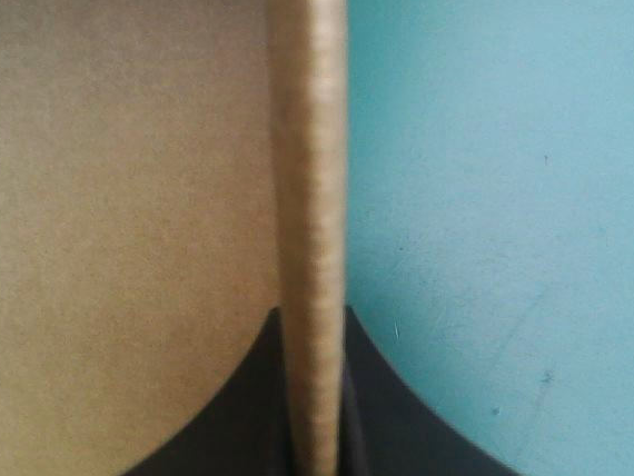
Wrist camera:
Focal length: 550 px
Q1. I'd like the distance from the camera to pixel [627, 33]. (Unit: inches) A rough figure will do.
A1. 15 inches, roughly.

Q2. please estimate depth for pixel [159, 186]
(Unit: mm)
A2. 160 millimetres from the camera.

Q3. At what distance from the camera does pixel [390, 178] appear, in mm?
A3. It's 399 millimetres away.

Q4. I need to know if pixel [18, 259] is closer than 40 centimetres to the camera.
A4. yes

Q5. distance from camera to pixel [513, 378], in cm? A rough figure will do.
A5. Its depth is about 36 centimetres.

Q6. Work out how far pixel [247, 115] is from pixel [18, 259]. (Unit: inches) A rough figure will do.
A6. Roughly 3 inches in a straight line.

